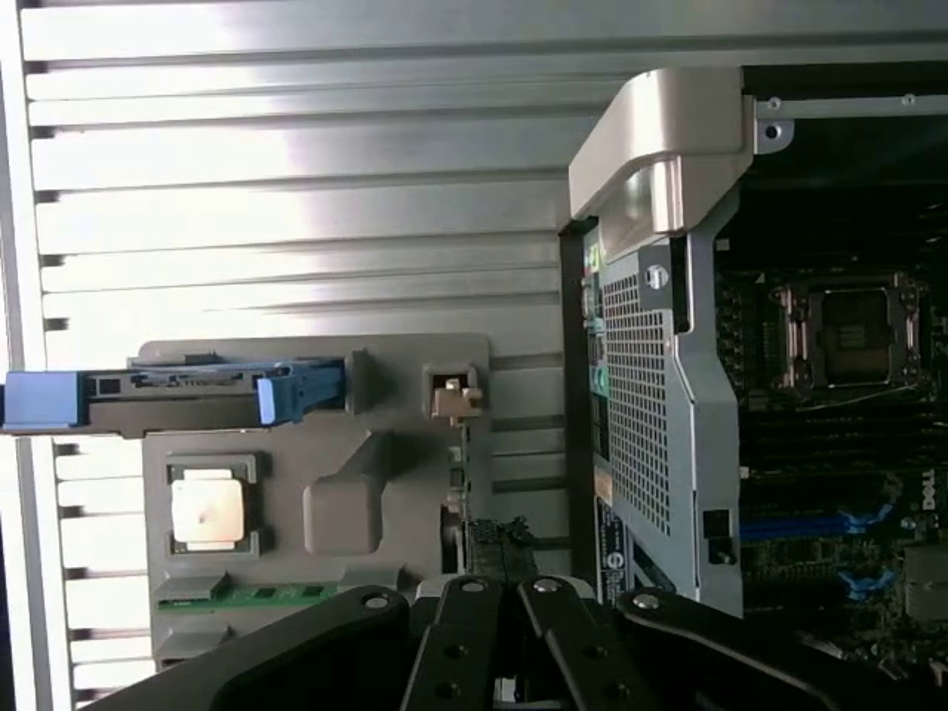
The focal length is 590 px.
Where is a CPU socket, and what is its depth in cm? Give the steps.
Location: (848, 334)
Endpoints: (779, 339), (918, 334)
Size in pixels = sqrt((918 - 779)^2 + (339 - 334)^2) = 139 px
Actual size: about 8.8 cm
Distance from the camera = focal length * actual size / size in pixels = 590 * 8.8 / 139 = 37.4 cm
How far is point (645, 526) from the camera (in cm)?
26.8
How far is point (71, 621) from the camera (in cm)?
37.3
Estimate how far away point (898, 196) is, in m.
0.355
